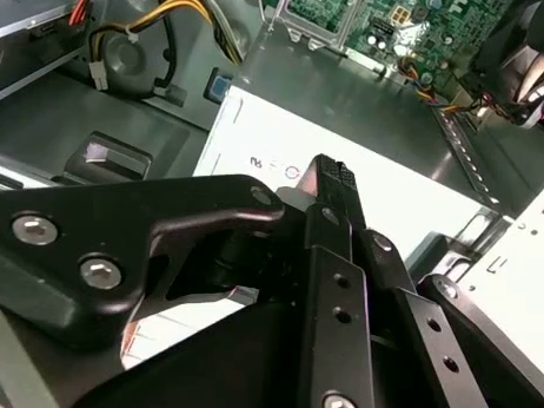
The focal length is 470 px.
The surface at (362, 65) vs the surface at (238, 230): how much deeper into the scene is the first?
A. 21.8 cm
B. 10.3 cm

A

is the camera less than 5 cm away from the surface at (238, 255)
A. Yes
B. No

B

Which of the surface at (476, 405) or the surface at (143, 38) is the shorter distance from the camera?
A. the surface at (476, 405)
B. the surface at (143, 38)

A

